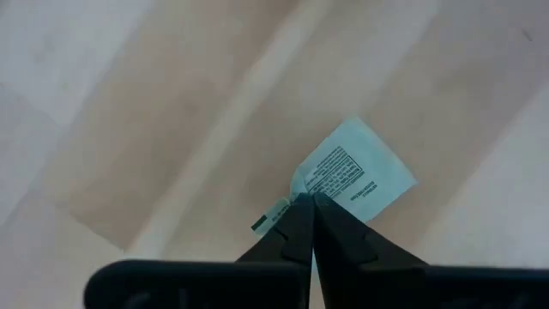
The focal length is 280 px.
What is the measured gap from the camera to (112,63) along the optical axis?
0.11 metres

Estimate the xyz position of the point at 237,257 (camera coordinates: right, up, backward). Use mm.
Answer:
(-16, -41, -113)

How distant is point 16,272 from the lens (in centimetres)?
11.4

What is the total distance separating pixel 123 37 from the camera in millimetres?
109

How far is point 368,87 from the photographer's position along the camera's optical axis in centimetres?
10.9

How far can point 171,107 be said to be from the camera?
0.361 feet

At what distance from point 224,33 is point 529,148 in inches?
5.12

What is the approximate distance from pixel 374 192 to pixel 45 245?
0.446 feet

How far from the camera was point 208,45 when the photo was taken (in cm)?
10.9

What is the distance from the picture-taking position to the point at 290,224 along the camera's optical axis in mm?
76

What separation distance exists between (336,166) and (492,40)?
7.9cm

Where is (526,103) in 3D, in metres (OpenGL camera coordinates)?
(0.099, 0.021, -0.109)

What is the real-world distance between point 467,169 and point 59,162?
6.48 inches

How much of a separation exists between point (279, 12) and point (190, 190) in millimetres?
78

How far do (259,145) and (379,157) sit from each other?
4.8 cm

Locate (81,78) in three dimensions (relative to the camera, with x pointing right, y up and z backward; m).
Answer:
(-0.078, 0.031, -0.110)

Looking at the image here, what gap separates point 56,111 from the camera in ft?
0.36

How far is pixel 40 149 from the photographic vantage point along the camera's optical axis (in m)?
0.11
